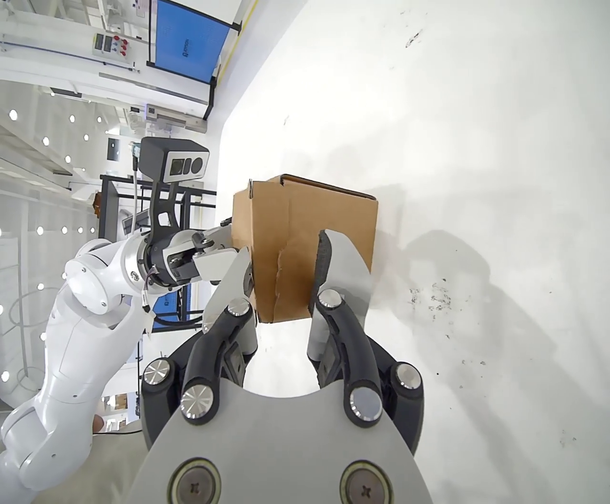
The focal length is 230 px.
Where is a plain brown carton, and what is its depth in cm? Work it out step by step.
Pixel: (280, 215)
Edges: (297, 319), (307, 179)
Size in pixels = sqrt((307 - 297)^2 + (319 - 179)^2) = 140 px
Physical size ≈ 8.3 cm
Depth = focal length * physical size / size in pixels = 230 * 8.3 / 140 = 13.6 cm
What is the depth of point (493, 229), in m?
0.102
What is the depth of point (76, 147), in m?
3.821
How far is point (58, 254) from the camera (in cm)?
430.8
